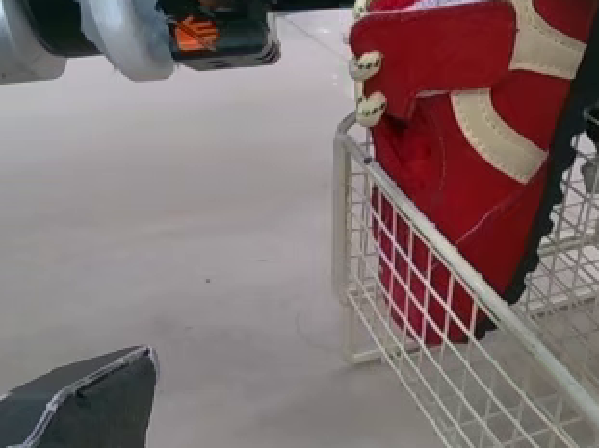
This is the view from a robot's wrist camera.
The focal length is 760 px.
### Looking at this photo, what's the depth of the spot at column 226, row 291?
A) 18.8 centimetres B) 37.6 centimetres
B) 37.6 centimetres

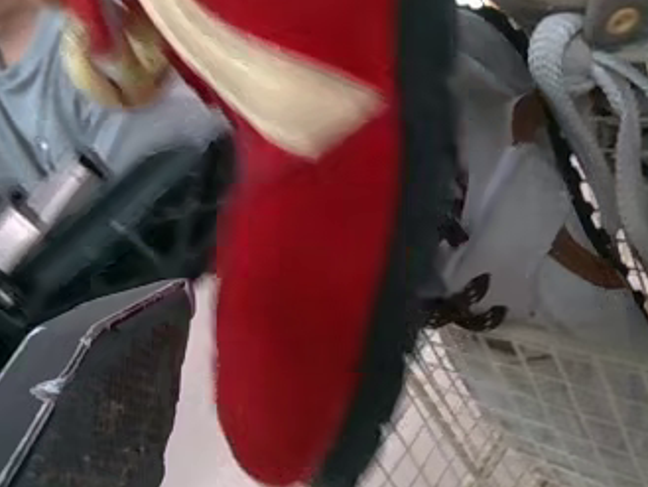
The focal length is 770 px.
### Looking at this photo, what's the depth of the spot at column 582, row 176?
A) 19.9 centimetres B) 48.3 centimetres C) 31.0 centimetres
A) 19.9 centimetres

